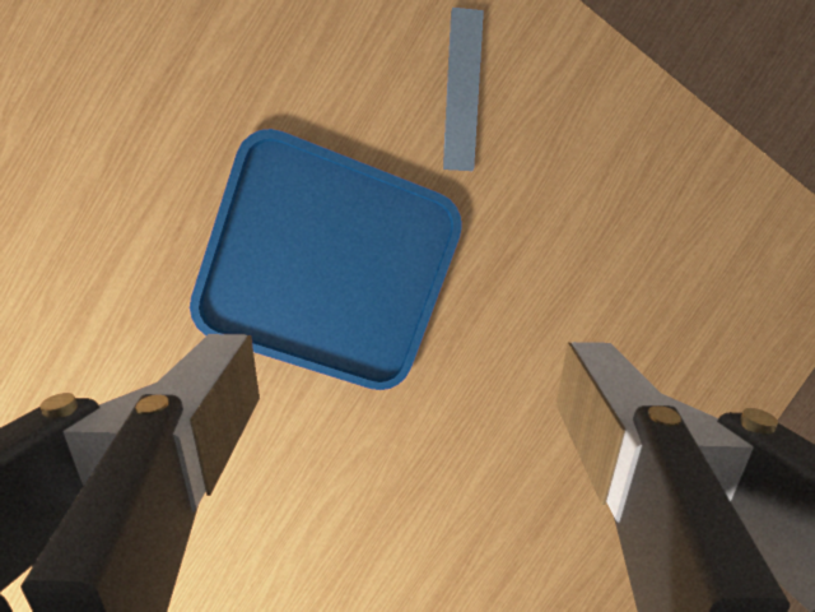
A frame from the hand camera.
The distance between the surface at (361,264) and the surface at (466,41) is 8.9 inches.
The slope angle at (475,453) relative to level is 0 deg.
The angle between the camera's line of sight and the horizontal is 79 deg.
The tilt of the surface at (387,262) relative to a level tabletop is 0 deg.
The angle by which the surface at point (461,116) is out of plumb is 90 deg.
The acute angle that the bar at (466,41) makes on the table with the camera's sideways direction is 88 deg.
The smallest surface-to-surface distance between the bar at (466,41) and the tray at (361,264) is 0.9 inches.
